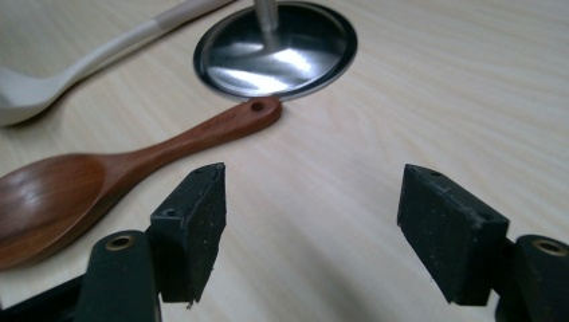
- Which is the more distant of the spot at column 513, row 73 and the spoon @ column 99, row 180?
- Farther: the spot at column 513, row 73
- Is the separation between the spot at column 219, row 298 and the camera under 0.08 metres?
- No
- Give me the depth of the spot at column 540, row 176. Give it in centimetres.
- About 16.6 centimetres from the camera.
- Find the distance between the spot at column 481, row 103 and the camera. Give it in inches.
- Around 7.9 inches.
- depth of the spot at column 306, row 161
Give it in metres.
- 0.190 metres or so.
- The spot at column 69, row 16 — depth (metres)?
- About 0.348 metres.
